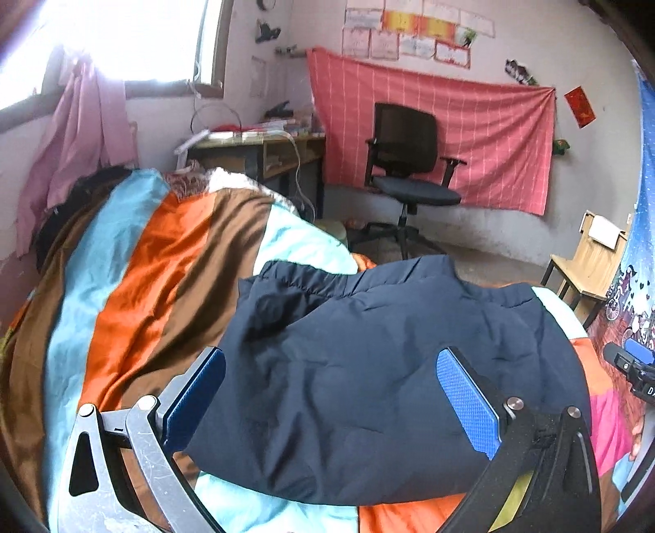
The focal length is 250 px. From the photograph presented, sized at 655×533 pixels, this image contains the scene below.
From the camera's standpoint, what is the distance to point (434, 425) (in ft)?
0.58

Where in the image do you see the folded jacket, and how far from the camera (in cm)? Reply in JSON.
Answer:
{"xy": [368, 369], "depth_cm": 22.1}

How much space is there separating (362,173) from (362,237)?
0.48m

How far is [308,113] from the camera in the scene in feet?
4.89

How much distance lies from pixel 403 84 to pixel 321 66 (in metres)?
0.57

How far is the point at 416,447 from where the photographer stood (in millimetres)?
171

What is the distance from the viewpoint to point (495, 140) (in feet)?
4.33

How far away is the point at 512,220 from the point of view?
1.60 meters

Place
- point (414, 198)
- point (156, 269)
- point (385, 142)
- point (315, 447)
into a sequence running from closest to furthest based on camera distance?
point (315, 447) < point (156, 269) < point (414, 198) < point (385, 142)

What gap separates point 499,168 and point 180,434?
2075 millimetres

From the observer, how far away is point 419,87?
1261mm

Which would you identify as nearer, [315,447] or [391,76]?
[315,447]

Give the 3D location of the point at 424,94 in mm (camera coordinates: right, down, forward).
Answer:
(639, -1223, 1281)

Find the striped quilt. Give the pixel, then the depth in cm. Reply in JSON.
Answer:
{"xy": [135, 279], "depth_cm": 37.4}

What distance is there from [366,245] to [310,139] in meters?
0.80

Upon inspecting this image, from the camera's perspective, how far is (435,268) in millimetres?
285

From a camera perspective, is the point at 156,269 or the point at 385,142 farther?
the point at 385,142

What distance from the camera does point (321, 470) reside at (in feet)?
0.59

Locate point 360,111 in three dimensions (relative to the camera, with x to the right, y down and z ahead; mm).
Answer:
(205, -1112, 1429)
